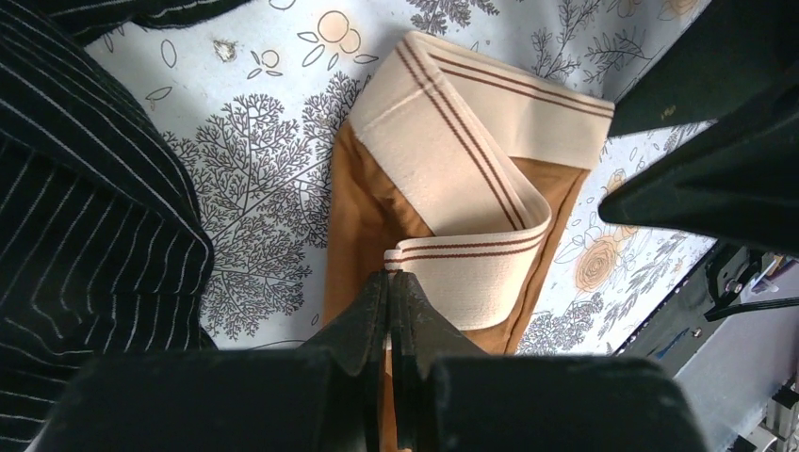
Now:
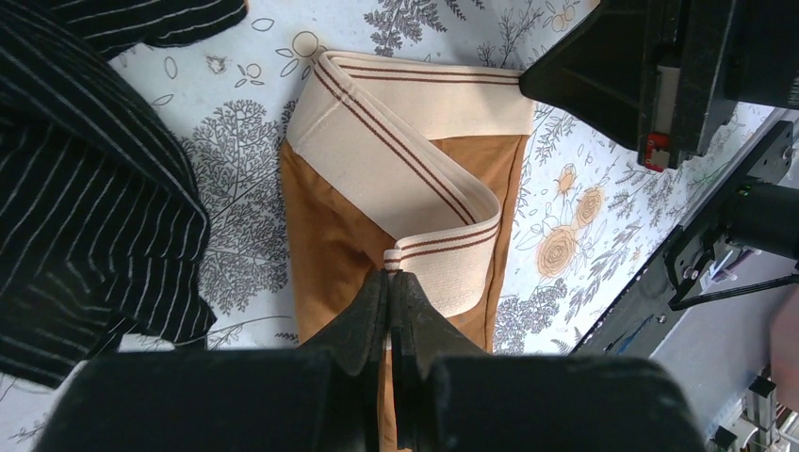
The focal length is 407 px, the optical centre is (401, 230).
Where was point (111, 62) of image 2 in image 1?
[91, 47]
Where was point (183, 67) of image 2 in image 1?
[184, 53]
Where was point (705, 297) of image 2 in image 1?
[743, 306]
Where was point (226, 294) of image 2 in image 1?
[233, 317]
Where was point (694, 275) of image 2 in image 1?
[738, 288]
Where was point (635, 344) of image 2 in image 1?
[667, 358]
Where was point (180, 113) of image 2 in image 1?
[180, 110]
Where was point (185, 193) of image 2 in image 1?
[181, 220]
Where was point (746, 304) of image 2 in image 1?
[782, 317]
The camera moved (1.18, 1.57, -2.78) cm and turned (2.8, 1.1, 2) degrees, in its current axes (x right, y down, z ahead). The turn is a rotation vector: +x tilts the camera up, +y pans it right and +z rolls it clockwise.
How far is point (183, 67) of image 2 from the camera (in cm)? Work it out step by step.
Match in image 1: (184, 53)
Lens distortion: small
Without the rotation = (184, 53) rotated by (-2.8, -1.1, -2) degrees = (173, 82)
Parallax in y = 82 - 67 = 15 px
Pixels from centre = 82 - 230 = -148 px
Depth = (focal length * move down - pixels from centre * move ahead) / parallax = (407 * 1.57 - (-148) * (-2.78)) / 15 = (638.99 - 411.44) / 15 = 227.55 / 15 = 15.2 cm
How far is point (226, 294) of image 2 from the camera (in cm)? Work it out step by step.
Match in image 1: (233, 317)
Lens distortion: small
Without the rotation = (233, 317) rotated by (-2.8, -1.1, -2) degrees = (225, 345)
Parallax in y = 345 - 294 = 51 px
Pixels from centre = 345 - 230 = 115 px
Depth = (focal length * move down - pixels from centre * move ahead) / parallax = (407 * 1.57 - 115 * (-2.78)) / 51 = (638.99 - (-319.7)) / 51 = 958.69 / 51 = 18.8 cm
